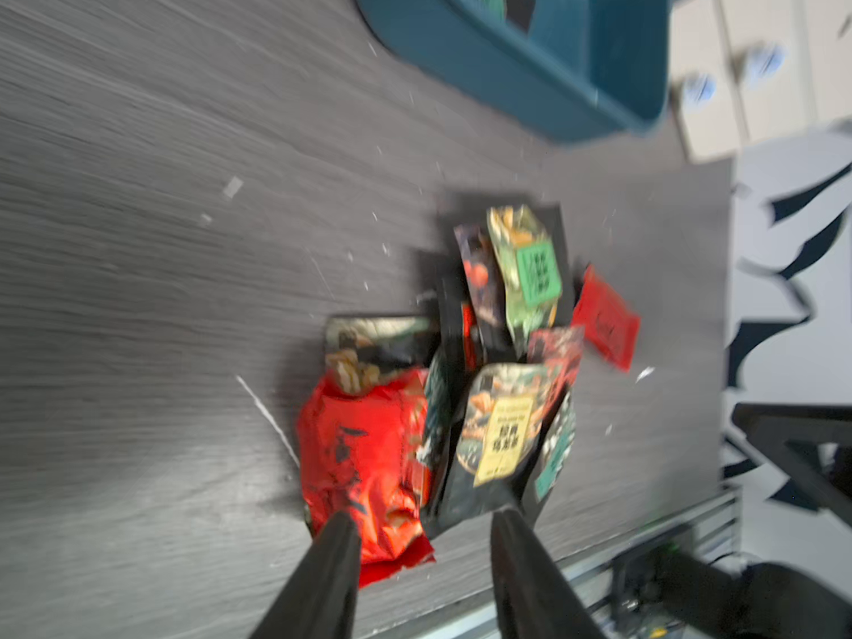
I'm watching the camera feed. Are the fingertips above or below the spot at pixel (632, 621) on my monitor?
above
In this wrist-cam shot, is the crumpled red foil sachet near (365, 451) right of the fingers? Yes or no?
no
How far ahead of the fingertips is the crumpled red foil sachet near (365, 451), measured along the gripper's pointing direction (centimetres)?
around 5.1 cm
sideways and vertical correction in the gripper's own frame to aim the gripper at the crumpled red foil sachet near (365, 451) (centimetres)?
left 1.9 cm, then down 2.3 cm
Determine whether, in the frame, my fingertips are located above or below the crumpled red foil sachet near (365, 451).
below
